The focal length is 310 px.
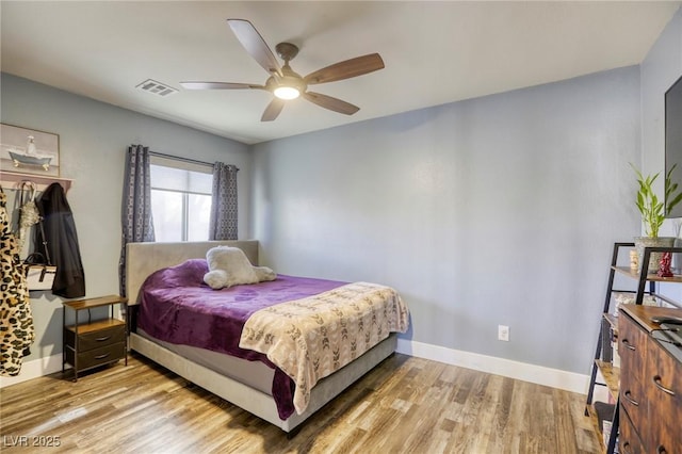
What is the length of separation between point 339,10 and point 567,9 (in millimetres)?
1303

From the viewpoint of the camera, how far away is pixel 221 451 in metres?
1.86

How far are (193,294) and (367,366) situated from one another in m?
1.69

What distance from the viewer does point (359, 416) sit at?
223 cm

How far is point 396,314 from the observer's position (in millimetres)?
3158

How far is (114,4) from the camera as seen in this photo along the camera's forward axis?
1.79m

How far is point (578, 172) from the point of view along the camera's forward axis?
2.58 meters

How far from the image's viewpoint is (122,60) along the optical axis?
93.5 inches

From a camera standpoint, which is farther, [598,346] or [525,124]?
[525,124]

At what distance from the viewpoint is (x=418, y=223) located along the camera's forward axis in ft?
10.8

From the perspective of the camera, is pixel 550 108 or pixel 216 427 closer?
pixel 216 427

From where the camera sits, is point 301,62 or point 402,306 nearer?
point 301,62

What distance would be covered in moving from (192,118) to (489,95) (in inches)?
128

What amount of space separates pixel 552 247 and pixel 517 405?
4.27ft

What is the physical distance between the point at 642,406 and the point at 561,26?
2077 mm

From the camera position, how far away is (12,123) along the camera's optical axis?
2635 mm

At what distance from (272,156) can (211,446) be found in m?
3.57

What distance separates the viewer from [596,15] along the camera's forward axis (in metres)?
1.83

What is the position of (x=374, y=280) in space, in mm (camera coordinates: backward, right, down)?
(-3586, 385, 618)

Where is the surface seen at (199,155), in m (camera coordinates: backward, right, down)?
(-4.11, -1.86, -0.95)

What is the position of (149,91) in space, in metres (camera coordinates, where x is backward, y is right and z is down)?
(-2.92, -1.78, -1.27)
